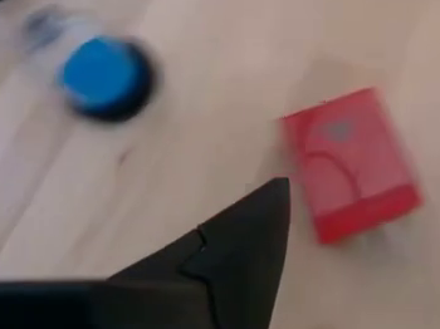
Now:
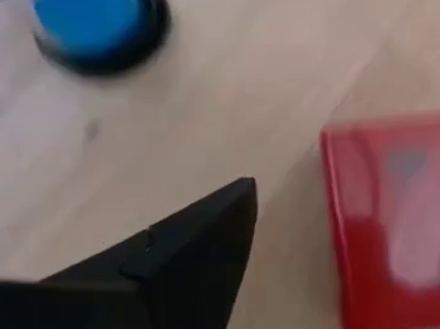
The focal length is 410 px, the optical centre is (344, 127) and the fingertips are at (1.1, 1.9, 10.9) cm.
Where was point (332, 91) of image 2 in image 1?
[283, 93]
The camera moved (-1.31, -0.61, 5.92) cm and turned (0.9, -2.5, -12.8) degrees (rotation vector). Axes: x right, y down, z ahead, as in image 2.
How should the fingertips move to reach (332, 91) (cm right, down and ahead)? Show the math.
In image 1: (283, 93)
Lens distortion: small
With the camera's turn undone = (283, 93) rotated by (-0.9, 2.5, 12.8) degrees = (309, 89)
Parallax in x = 309 − 332 = -23 px
Pixels from centre = 309 − 344 = -35 px
Depth = (focal length × move right − pixels from centre × move ahead) / parallax = (410 × (-1.31) − (-35) × 5.92) / (-23) = (-537.1 − (-207.2)) / (-23) = -329.9 / (-23) = 14.3 cm
Right of the camera = (x − centre x) × depth / focal length = (332 − 344) × 14.3 / 410 = -0.4 cm
Down from the camera = (y − centre y) × depth / focal length = (91 − 127) × 14.3 / 410 = -1.3 cm
From the fingertips = (right, down, depth) − fingertips = (-0.4, -1.3, 14.3) − (1.1, 1.9, 10.9) = (-1.5, -3.2, 3.4) cm
Between the fingers? no
